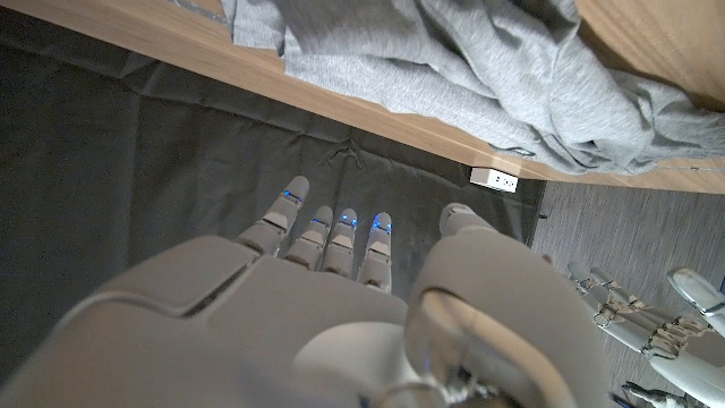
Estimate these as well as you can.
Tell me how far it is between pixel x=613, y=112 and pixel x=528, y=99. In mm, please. ~82mm
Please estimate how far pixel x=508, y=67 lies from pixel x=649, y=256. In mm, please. ~2054mm
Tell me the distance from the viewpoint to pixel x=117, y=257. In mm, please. ~452mm
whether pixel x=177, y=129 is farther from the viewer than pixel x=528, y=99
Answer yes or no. yes
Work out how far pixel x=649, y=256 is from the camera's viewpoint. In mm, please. ~1429mm
